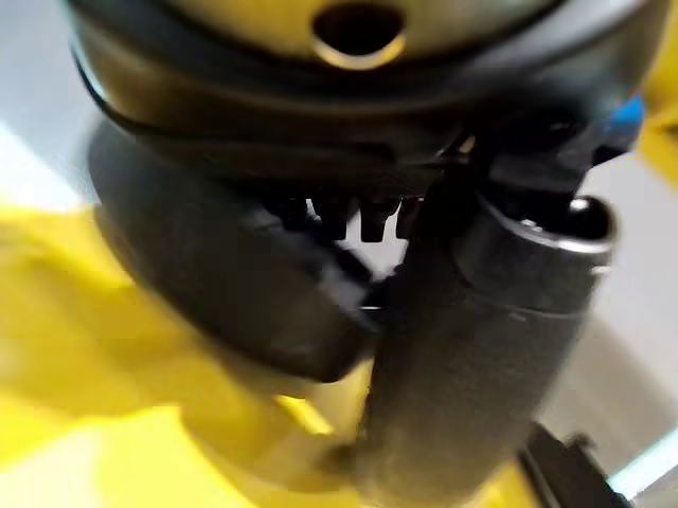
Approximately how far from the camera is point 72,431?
7.4cm

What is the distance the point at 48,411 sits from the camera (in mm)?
74

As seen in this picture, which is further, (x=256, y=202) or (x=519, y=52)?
(x=256, y=202)

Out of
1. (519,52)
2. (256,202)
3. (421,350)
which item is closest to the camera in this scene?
(519,52)

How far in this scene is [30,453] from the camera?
6.6 centimetres

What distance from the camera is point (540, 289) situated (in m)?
0.056

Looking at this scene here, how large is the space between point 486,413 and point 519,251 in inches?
1.51

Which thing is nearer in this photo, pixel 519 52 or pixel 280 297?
pixel 519 52

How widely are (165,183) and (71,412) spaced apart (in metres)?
0.064

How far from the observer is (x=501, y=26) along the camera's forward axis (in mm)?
39

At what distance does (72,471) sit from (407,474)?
3.04 inches

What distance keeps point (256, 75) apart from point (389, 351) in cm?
6.1

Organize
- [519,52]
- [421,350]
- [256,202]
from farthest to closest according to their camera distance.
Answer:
[256,202] → [421,350] → [519,52]

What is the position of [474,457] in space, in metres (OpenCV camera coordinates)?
(0.030, 0.045, 0.078)

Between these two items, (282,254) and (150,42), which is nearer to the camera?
(150,42)

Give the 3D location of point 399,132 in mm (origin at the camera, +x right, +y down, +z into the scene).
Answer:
(8, -22, 51)

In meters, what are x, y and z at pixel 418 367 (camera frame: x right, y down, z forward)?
(0.015, 0.021, 0.070)

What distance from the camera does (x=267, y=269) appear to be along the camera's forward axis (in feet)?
0.325

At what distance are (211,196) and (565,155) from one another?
0.278 feet

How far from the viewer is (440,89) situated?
0.045m

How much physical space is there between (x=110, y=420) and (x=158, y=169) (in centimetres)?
6.9

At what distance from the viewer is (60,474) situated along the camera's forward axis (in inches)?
2.61

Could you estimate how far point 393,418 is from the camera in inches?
3.12
